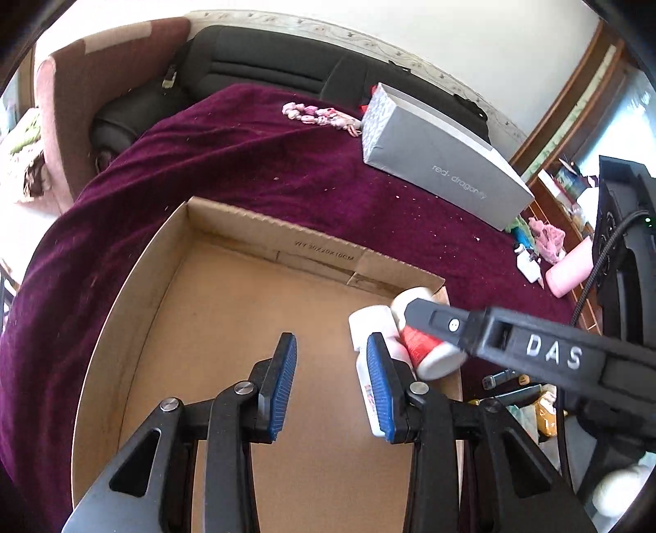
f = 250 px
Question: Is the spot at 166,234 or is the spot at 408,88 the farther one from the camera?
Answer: the spot at 408,88

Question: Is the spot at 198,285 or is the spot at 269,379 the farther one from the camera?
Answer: the spot at 198,285

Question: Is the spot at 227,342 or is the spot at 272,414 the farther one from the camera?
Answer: the spot at 227,342

